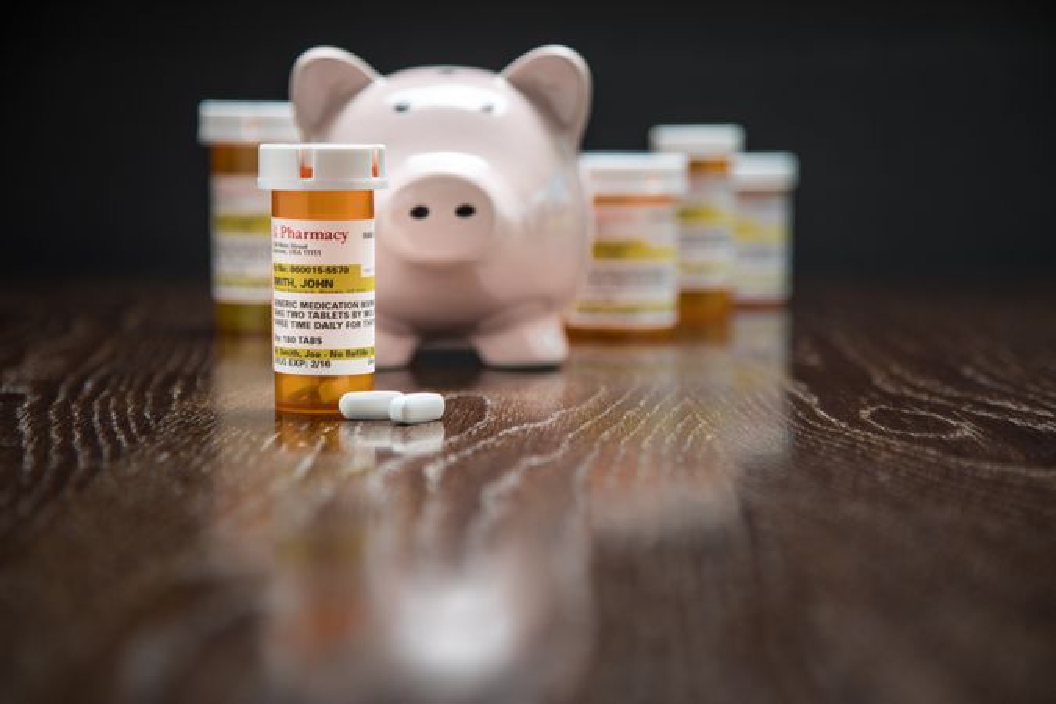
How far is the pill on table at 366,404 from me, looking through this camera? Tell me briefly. About 0.652 m.
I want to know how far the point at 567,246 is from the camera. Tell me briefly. 0.757 m, roughly.
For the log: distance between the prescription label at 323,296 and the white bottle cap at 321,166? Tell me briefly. 0.036 m or so.
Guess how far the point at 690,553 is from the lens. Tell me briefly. The camera is 0.518 m from the point at 690,553.
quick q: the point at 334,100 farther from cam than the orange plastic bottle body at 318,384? Yes
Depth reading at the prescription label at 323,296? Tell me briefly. 0.647 m.
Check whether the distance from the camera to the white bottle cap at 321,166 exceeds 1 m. No
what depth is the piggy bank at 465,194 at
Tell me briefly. I'd estimate 0.710 m.
